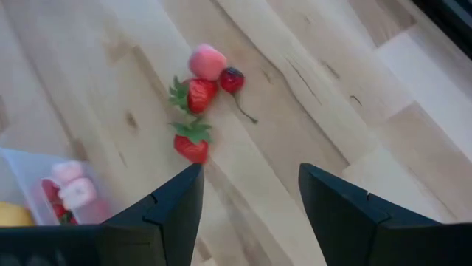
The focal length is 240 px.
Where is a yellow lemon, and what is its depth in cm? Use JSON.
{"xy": [15, 215], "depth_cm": 21.6}
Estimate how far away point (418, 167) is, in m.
0.19
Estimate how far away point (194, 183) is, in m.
0.08
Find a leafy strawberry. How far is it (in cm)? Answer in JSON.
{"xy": [194, 91], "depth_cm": 20.6}
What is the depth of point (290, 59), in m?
0.22
